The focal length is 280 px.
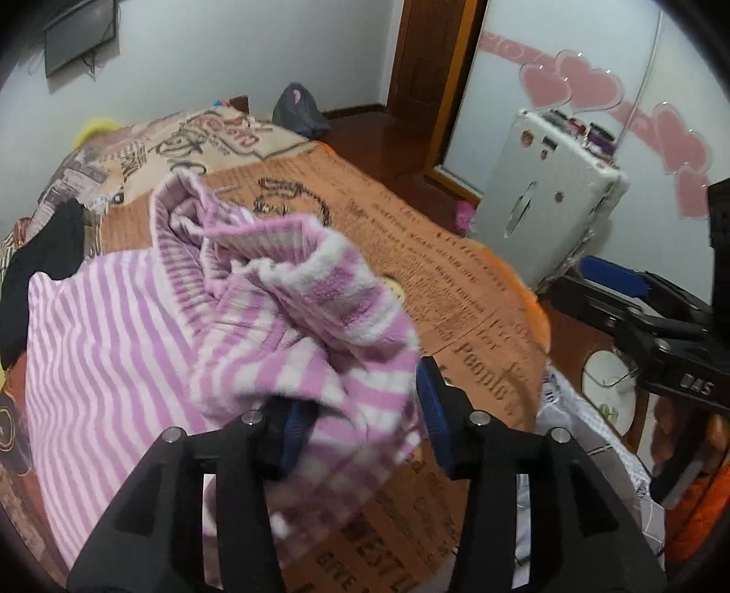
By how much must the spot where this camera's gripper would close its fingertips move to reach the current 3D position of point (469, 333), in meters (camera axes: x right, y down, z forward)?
(0.092, 0.000, 0.104)

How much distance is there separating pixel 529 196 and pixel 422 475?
0.84 meters

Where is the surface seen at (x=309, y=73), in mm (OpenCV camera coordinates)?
(-371, -1438, 1384)

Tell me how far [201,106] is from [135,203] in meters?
1.35

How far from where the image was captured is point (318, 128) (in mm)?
1375

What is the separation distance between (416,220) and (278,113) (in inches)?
59.25

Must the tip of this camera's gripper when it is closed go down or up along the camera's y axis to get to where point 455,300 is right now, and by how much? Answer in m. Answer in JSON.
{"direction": "up", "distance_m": 0.028}

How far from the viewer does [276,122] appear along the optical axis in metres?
1.37

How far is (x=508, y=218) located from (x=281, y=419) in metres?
0.94

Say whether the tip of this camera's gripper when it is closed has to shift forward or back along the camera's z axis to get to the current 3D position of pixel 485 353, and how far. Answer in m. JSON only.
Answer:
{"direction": "forward", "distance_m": 0.091}

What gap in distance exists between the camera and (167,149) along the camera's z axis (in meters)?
0.36

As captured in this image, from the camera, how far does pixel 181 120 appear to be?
1.544 feet

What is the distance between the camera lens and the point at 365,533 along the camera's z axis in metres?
0.10

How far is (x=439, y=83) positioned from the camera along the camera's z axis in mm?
1482

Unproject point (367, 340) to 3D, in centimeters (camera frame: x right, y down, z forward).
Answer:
(0.1, 1.7, 10.3)

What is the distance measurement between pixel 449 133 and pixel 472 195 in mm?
325

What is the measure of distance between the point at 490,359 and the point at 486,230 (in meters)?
0.84

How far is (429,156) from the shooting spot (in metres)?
1.27

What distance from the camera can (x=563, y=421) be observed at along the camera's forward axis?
21.9 centimetres

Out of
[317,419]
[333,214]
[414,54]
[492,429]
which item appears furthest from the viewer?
[414,54]

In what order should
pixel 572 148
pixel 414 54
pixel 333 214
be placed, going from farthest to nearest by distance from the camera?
pixel 414 54, pixel 572 148, pixel 333 214

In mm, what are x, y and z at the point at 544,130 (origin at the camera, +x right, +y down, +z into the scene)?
(496, -456, 565)

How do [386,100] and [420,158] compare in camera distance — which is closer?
[420,158]

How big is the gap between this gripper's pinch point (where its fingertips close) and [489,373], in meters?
0.13

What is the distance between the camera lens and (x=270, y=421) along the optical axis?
0.07 metres

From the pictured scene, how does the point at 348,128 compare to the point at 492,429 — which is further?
the point at 348,128

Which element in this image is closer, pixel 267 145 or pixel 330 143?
pixel 267 145
